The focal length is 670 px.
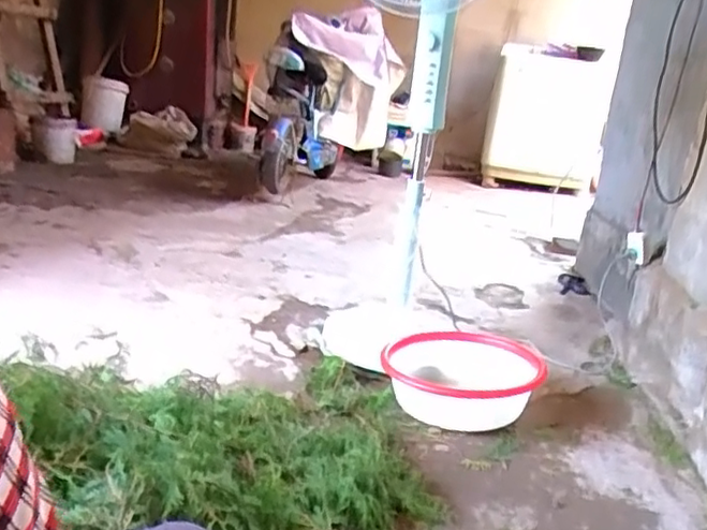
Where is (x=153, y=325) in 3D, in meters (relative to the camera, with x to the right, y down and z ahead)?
(-0.524, 0.159, 1.759)

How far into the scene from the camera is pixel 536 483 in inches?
49.80

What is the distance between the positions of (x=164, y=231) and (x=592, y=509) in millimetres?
2016

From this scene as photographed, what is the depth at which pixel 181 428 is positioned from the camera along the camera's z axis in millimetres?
1159

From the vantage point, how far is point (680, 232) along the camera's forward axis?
184.1 cm

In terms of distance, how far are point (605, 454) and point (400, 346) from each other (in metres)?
0.51

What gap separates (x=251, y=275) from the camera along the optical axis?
7.079ft

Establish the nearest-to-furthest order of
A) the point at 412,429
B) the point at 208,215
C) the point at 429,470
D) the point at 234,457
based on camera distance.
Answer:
the point at 234,457, the point at 429,470, the point at 412,429, the point at 208,215

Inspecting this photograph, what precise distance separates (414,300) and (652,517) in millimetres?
1034

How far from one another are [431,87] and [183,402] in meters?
0.88

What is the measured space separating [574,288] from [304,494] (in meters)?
1.65

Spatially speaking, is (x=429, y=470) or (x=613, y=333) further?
(x=613, y=333)

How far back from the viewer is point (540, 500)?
121.1 centimetres

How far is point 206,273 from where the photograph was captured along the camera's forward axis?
209.4cm

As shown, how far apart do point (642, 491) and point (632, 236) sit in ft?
2.89

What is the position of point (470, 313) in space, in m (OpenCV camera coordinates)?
(0.364, 0.153, 2.099)

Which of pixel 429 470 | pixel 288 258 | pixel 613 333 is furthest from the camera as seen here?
pixel 288 258

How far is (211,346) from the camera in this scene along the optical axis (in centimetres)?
163.6

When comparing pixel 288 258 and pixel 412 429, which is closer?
pixel 412 429

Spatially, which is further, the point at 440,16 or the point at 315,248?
the point at 315,248

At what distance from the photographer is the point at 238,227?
2589 mm

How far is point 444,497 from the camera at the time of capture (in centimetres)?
117.6

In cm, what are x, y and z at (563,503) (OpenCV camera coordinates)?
(37.6, 42.7, 119.9)
